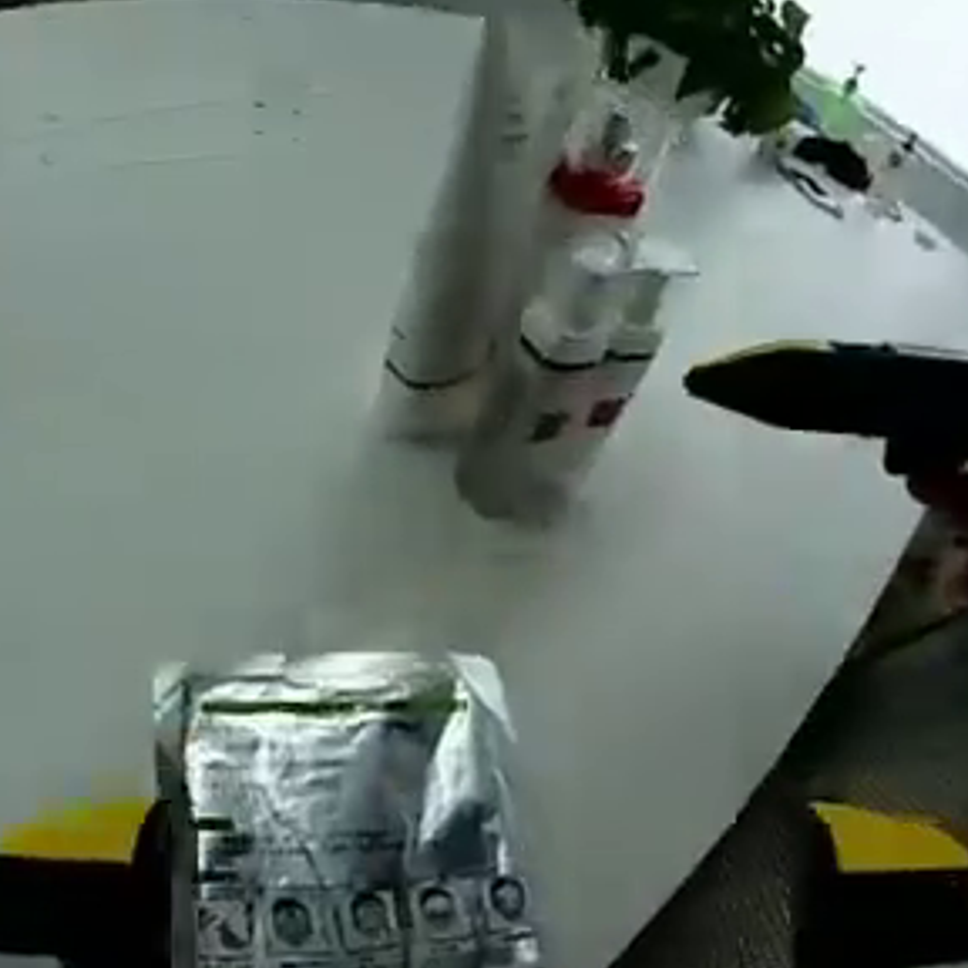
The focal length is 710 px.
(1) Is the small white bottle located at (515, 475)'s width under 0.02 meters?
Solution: No.
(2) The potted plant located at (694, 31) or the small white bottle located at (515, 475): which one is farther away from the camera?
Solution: The potted plant.
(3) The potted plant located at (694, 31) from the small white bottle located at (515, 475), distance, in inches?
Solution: 32.2 inches.
